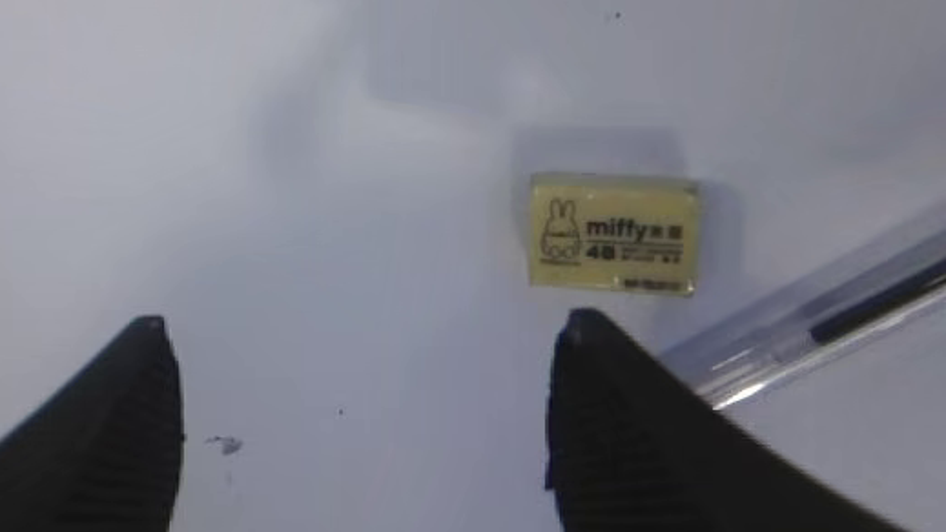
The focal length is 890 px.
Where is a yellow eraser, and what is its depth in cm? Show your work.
Location: (604, 232)
Edges: (531, 230), (698, 237)
Size in the image = √((698 − 531)² + (237 − 230)²) = 167 px
Physical size ≈ 3.2 cm
Distance = focal length × physical size / size in the image = 890 × 3.2 / 167 = 17.1 cm
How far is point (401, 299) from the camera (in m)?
0.204
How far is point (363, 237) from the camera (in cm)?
20.4
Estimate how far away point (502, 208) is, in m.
0.194
